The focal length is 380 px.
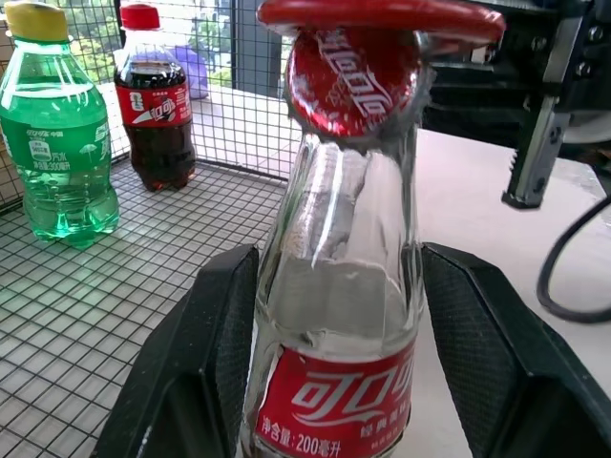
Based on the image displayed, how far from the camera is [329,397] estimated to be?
0.093 m

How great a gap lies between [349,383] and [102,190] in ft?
0.831

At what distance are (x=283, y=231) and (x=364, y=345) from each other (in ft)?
0.113

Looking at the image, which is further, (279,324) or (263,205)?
(263,205)

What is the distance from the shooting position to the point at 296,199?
9.4 centimetres

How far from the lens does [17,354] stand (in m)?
0.206

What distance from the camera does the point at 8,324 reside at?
0.729 ft

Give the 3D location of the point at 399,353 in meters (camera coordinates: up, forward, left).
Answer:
(-0.030, 0.093, -0.023)

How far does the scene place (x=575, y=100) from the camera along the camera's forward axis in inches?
5.11

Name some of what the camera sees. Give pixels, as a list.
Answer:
- glass bottle (334,315)

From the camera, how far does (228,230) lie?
32.5 cm

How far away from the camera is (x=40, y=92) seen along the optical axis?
0.740ft

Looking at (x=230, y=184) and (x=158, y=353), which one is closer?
(x=158, y=353)

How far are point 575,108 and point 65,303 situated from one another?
28.6 cm

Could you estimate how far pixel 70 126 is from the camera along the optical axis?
0.235 m

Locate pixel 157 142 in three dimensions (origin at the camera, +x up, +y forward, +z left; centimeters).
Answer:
(7.9, 33.6, 13.3)

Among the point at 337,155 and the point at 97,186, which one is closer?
the point at 337,155

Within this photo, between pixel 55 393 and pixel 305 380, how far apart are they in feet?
0.543
